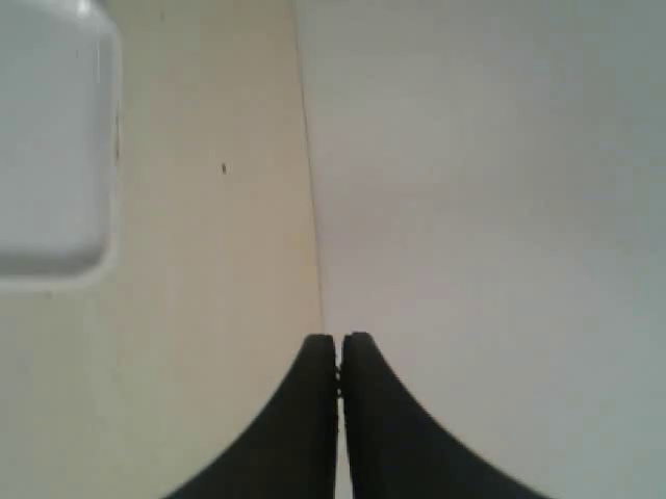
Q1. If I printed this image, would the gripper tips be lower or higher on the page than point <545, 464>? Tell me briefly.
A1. The gripper tips are higher in the image.

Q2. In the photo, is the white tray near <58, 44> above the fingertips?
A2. Yes.

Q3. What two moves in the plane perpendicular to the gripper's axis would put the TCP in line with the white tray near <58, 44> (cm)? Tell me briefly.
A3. You'd move 16.4 cm to the left and 6.9 cm up.

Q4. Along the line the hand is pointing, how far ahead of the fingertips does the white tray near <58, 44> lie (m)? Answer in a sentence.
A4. To be level with the white tray near <58, 44>, the gripper must still advance 0.235 m.

